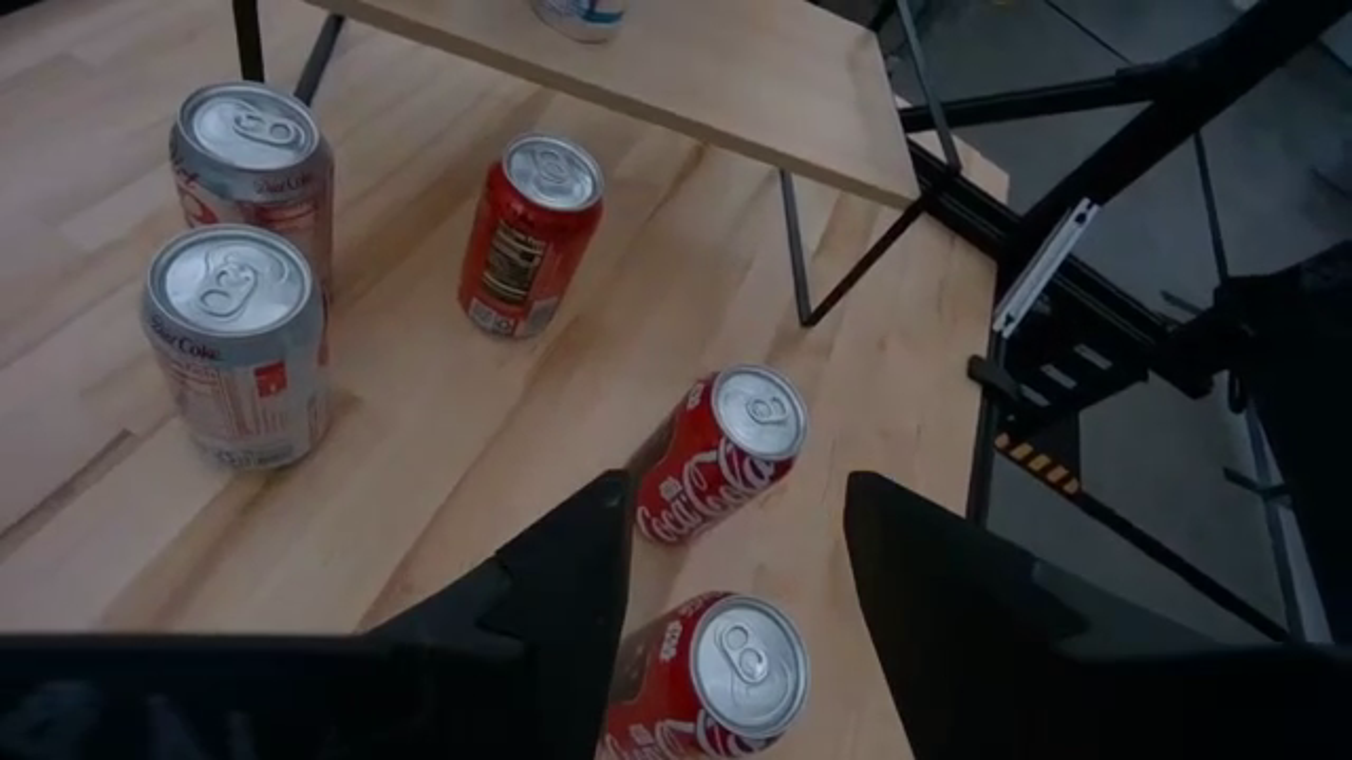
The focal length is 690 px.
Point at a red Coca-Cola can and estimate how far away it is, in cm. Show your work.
Location: (721, 452)
Opposite edges: (679, 403), (745, 501)
Span in pixels = sqrt((745 - 679)^2 + (501 - 403)^2) = 118 px
Real span: about 6.0 cm
Distance = focal length * real span / span in pixels = 690 * 6.0 / 118 = 35.1 cm
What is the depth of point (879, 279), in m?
0.641
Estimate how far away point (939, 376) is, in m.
0.605
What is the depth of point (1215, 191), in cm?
362.1
